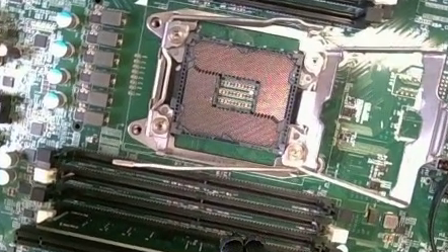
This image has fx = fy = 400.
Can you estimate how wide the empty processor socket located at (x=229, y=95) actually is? 5.7 cm
